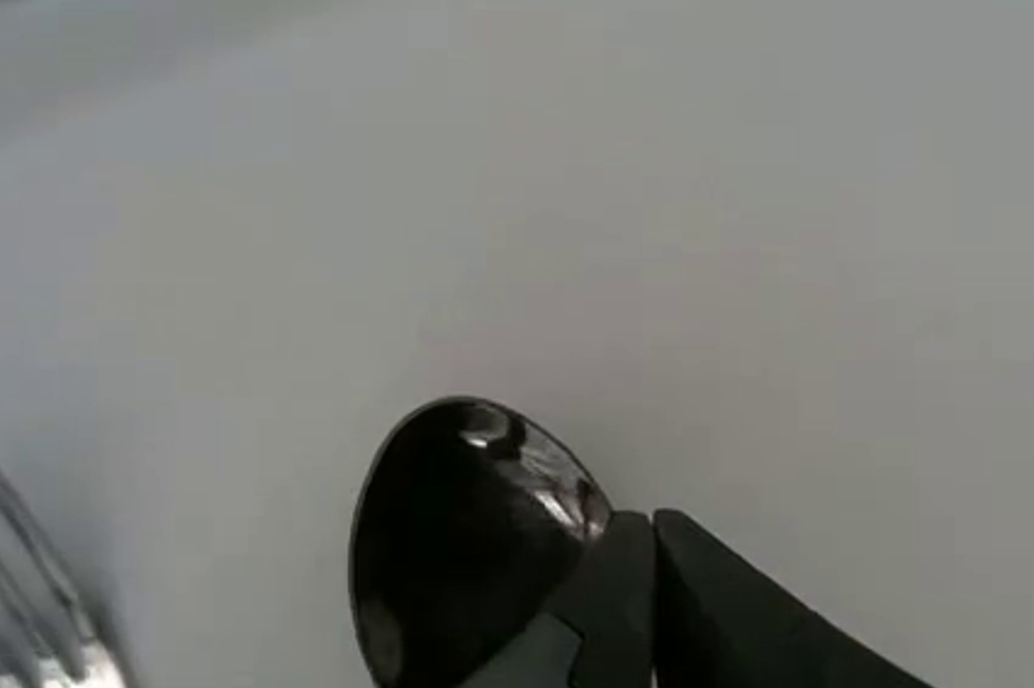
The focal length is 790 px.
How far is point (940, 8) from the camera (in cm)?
13.5
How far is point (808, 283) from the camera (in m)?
0.129
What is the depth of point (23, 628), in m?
0.126
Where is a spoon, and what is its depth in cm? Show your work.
Position in the image: (480, 521)
Endpoints: (361, 645), (541, 431)
Apparent size = √((541 - 361)² + (645 - 431)²) = 280 px
Actual size ≈ 4.6 cm
Distance from the camera = focal length · actual size / apparent size = 790 · 4.6 / 280 = 13.0 cm
